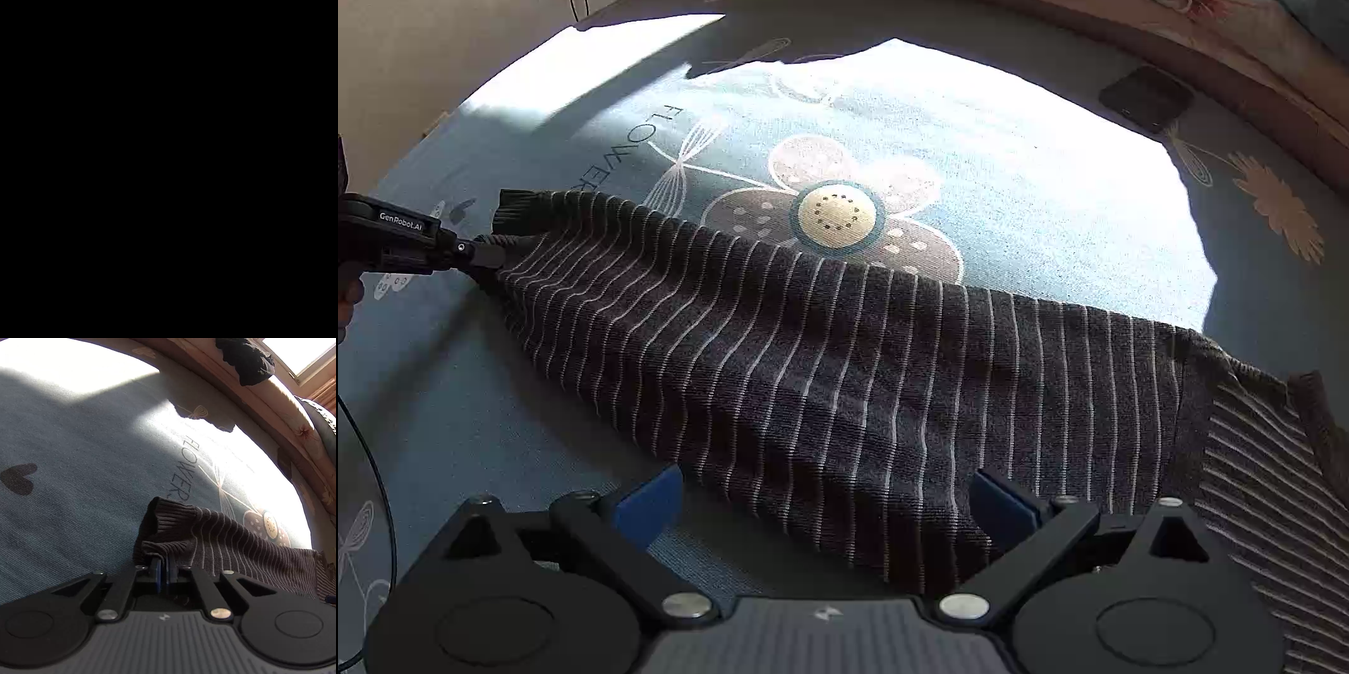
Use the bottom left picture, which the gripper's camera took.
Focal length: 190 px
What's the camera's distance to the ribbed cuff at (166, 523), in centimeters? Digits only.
17.0
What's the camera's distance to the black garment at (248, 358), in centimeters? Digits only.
39.9
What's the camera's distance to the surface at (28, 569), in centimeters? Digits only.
11.5
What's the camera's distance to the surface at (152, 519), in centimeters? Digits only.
17.1
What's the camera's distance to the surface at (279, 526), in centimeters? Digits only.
35.7
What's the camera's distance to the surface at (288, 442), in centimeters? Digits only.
66.3
